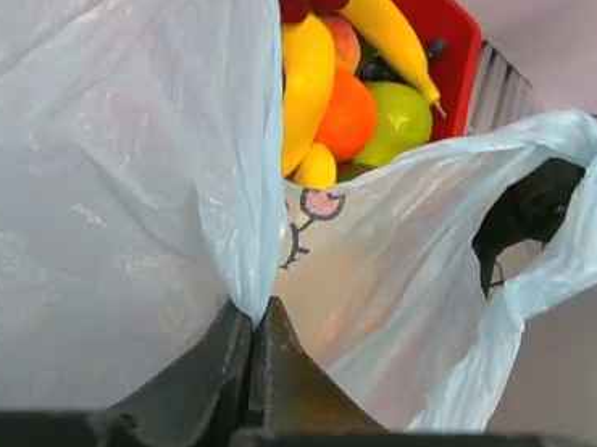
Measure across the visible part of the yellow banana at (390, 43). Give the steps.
True size: about 3.4 cm
Endpoints: (380, 53), (409, 25)
Size in pixels = sqrt((409 - 380)^2 + (53 - 25)^2) = 40 px
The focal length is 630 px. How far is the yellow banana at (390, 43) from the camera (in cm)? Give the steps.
Depth = focal length * true size / size in pixels = 630 * 3.4 / 40 = 53.5 cm
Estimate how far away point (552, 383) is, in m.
0.621
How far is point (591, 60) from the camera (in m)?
0.764
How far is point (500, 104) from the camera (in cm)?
76.1
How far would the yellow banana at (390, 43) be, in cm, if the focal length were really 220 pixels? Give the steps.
Depth = focal length * true size / size in pixels = 220 * 3.4 / 40 = 18.7 cm
